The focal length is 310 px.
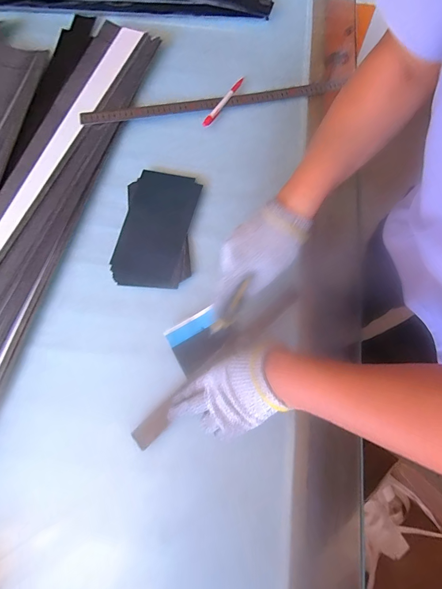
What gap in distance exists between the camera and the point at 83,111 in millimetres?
560

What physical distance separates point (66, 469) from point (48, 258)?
0.983 feet

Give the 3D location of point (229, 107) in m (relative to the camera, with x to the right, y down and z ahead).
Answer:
(0.020, -0.362, 0.554)

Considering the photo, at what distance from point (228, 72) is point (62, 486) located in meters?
0.782

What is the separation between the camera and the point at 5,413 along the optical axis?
0.477 m

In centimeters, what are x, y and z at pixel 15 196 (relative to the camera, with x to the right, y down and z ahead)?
(-32.8, -16.5, 52.3)

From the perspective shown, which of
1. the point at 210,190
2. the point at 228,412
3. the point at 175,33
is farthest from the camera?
the point at 175,33

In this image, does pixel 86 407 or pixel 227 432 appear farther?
pixel 86 407

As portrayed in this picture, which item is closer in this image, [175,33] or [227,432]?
[227,432]

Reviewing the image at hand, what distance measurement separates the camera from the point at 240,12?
2.012ft

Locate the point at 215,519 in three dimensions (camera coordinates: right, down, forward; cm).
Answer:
(-0.2, 27.7, 42.7)

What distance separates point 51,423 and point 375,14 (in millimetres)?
1147

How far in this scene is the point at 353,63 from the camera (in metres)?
0.785

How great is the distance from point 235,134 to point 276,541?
0.615 m

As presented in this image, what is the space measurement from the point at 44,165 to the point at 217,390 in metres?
0.466

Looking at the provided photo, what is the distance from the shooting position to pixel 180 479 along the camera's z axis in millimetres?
443

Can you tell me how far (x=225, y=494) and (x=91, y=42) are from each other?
0.830 meters

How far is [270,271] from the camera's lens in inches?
13.68

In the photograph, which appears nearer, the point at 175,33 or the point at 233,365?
the point at 233,365

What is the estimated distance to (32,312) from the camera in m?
0.496

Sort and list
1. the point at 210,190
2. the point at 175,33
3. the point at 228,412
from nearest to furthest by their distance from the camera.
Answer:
1. the point at 228,412
2. the point at 210,190
3. the point at 175,33

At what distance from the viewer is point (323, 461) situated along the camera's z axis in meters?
0.418

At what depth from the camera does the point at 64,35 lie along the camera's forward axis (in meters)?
0.636
